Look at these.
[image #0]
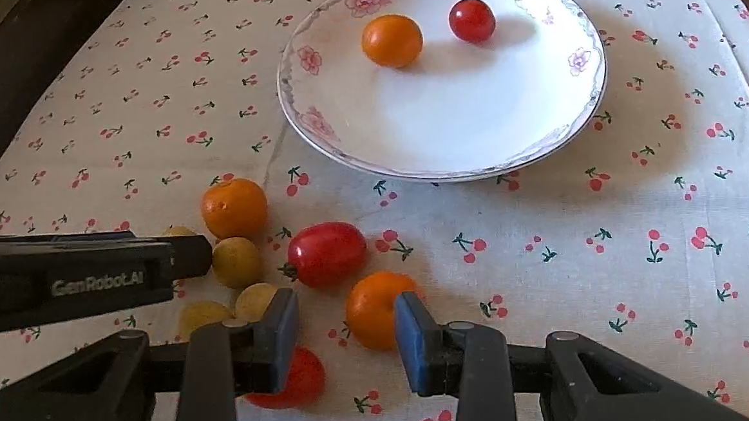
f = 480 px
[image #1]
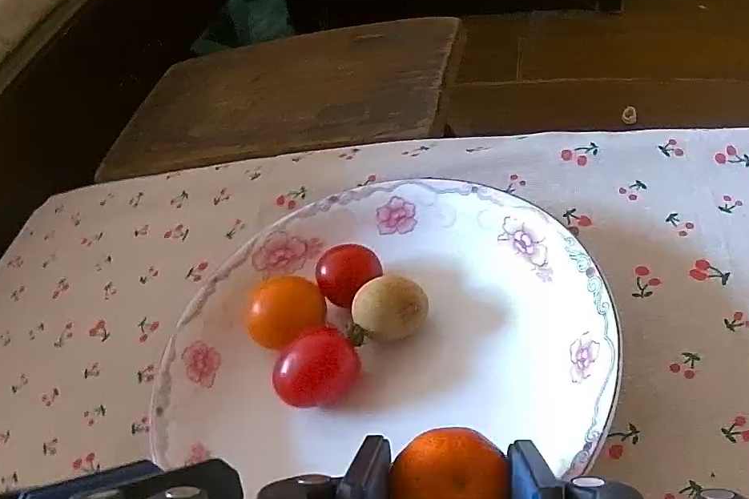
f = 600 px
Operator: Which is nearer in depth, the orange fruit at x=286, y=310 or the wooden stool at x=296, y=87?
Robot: the orange fruit
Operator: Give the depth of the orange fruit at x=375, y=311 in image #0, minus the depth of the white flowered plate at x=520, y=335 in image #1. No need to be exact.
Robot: -2 in
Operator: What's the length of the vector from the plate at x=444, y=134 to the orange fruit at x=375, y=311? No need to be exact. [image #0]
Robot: 4 in
